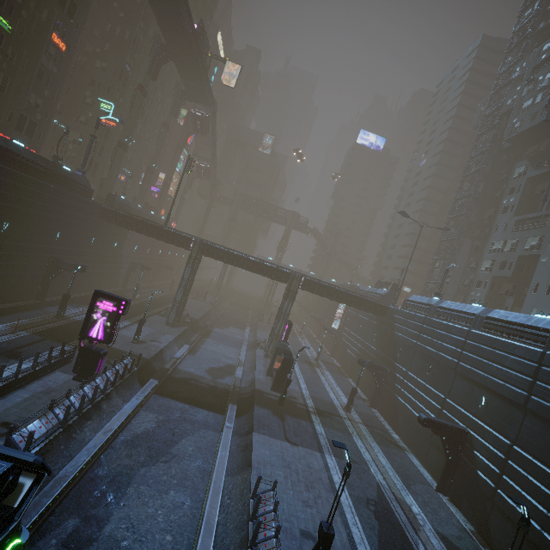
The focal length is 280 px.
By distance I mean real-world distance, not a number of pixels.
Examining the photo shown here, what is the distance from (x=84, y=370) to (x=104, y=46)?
167 ft

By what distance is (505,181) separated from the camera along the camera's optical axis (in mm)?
43531

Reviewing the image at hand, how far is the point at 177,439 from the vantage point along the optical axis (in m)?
17.6

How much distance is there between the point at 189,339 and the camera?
120 feet

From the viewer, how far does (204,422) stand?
20.2 m

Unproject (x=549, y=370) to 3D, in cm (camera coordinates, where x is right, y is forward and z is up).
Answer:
(1602, 1605, -559)

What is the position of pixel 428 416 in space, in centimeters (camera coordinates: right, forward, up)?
(1095, 1962, -1009)

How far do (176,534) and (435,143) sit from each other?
287 feet

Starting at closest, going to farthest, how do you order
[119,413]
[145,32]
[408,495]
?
1. [119,413]
2. [408,495]
3. [145,32]

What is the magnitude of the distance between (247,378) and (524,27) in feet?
261

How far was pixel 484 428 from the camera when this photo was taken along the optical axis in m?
18.6

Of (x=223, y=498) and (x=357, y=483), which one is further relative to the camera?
(x=357, y=483)

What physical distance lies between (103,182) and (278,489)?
45.9 metres

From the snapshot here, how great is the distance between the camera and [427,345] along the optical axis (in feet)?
88.4

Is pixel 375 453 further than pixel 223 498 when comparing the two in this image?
Yes

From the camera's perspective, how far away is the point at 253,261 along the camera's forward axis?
35.3m

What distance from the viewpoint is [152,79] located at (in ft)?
141

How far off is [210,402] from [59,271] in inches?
848

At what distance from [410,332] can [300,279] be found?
14.2m

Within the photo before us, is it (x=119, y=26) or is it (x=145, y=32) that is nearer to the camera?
(x=119, y=26)

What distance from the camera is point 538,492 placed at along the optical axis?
14.6 m

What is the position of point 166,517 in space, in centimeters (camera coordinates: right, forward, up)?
(-493, 1246, -1100)

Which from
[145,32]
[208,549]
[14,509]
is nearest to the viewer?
[14,509]
